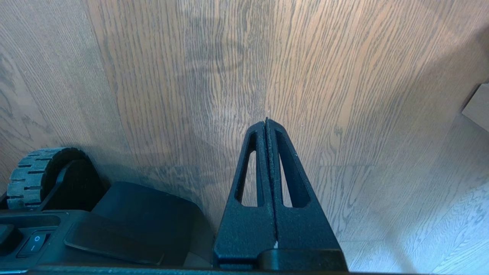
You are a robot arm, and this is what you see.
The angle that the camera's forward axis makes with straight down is 36 deg.
